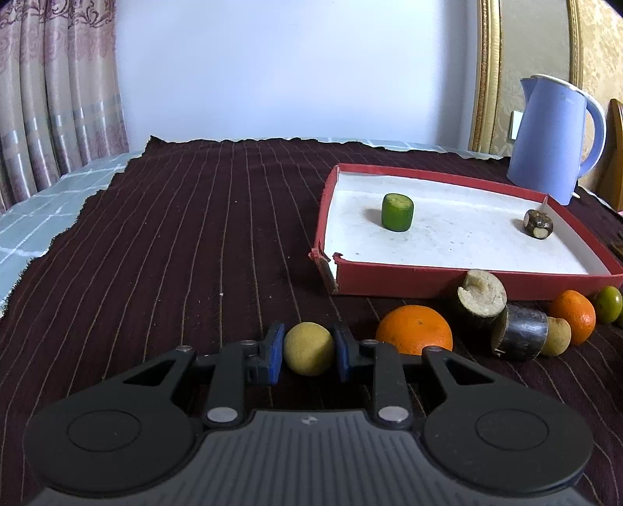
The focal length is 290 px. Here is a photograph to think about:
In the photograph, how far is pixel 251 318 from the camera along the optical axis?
18.2cm

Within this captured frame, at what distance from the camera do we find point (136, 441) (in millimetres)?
44

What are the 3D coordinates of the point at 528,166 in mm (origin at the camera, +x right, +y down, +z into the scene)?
(405, -172, 405)

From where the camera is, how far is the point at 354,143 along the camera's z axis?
1.784 feet

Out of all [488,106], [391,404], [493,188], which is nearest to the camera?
[391,404]

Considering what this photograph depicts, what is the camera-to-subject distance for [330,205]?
0.283 metres

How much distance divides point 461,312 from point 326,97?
832mm

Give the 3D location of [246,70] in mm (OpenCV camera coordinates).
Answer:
(-197, -594, 766)

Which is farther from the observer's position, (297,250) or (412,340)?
(297,250)

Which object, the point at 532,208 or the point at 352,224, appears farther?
the point at 532,208

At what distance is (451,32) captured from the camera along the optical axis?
604 millimetres

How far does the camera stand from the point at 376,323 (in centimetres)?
17.9

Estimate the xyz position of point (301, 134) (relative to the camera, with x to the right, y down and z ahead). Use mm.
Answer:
(-23, -398, 874)

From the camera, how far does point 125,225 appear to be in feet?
0.931

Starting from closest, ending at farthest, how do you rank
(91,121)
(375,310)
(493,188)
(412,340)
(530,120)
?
(412,340) → (375,310) → (493,188) → (530,120) → (91,121)

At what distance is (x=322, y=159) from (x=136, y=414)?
0.467 m

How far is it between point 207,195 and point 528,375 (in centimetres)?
37.3

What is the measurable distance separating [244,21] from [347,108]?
17.50 inches

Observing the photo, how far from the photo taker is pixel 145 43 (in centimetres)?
69.6

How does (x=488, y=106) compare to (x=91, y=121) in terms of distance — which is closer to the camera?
(x=488, y=106)

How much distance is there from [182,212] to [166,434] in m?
0.295

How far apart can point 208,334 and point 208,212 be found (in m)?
0.175

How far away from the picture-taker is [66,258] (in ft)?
0.754
